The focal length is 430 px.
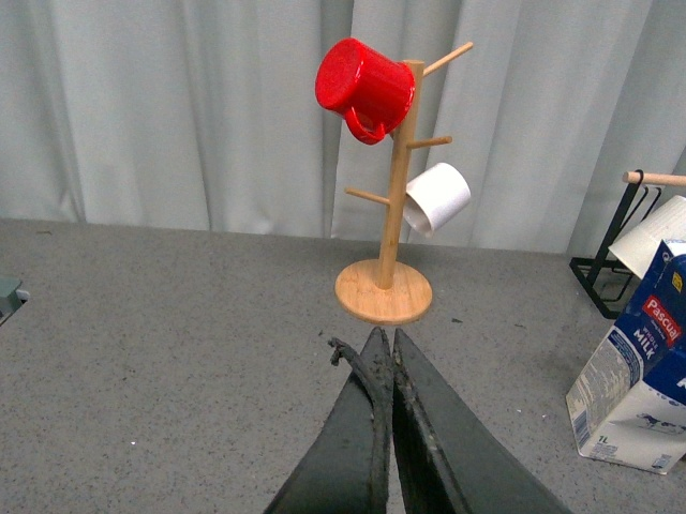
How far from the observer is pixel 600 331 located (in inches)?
21.40

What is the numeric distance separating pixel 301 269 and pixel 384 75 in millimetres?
306

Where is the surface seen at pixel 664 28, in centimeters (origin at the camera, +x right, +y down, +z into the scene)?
(40.5, -29.6, 53.5)

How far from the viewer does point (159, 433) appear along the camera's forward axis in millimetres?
382

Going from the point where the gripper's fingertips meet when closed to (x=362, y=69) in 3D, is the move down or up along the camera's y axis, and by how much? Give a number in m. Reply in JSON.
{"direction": "up", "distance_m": 0.185}

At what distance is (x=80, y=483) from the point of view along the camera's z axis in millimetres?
341

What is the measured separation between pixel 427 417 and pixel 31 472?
0.41 metres

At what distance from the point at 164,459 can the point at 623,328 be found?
411 mm

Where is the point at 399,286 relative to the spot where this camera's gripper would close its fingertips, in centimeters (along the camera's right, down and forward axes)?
(6.6, 1.2, 47.2)

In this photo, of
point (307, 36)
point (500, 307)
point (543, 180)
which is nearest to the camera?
point (307, 36)

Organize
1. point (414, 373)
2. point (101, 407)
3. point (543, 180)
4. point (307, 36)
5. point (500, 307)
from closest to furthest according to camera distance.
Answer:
point (414, 373)
point (101, 407)
point (307, 36)
point (500, 307)
point (543, 180)

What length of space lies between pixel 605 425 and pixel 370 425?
0.38 metres

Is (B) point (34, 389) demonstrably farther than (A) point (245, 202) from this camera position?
No

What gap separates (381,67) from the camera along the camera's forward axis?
1.240 ft

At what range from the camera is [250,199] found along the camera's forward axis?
2.166 feet

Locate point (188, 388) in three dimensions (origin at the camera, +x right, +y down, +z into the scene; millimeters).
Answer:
(-154, 125, 426)

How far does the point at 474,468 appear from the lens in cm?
6.0

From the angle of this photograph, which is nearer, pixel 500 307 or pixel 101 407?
pixel 101 407

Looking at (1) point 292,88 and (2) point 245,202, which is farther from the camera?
(2) point 245,202

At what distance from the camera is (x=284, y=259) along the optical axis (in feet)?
2.07

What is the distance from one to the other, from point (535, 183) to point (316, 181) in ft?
1.07

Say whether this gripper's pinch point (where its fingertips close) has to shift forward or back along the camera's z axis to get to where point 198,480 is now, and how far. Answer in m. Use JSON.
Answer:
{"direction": "forward", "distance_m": 0.248}

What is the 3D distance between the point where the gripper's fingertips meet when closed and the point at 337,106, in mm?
323

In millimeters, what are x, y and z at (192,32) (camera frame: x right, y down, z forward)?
(-191, -294, 541)

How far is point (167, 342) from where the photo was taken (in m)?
0.48

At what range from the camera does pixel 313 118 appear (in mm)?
586

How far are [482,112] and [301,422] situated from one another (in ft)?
1.47
